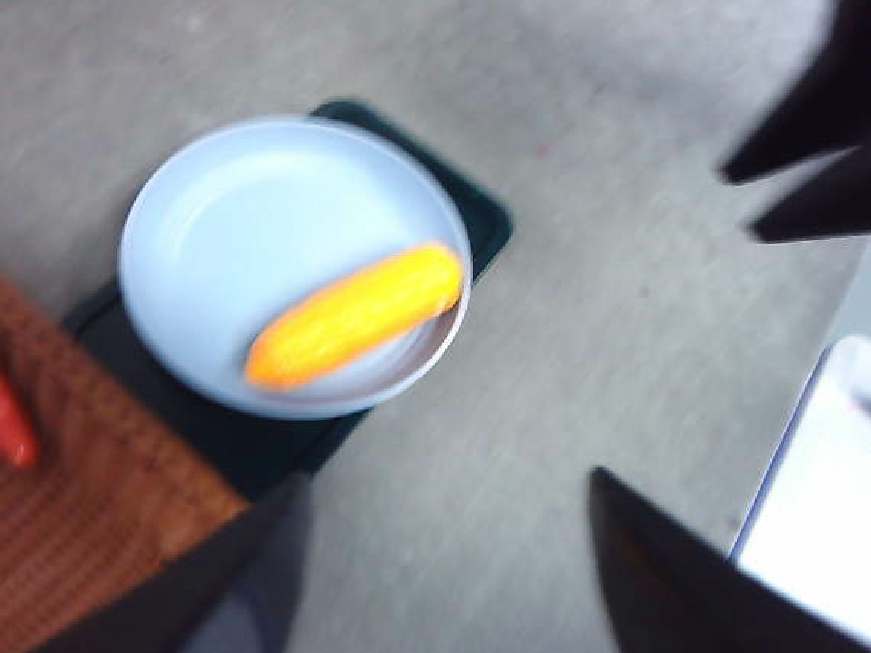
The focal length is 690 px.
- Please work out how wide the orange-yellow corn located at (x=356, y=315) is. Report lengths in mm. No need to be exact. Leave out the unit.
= 49
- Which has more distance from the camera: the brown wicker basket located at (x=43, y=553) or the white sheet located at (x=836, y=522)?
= white sheet
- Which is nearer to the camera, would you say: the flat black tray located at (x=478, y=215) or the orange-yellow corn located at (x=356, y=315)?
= orange-yellow corn
